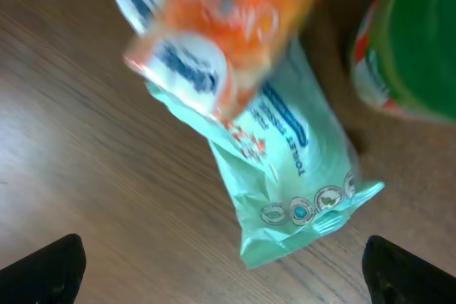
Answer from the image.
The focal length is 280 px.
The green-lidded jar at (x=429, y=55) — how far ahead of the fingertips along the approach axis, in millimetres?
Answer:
10 mm
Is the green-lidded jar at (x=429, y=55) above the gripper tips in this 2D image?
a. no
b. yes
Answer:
b
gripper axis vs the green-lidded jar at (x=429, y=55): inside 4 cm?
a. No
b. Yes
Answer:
a
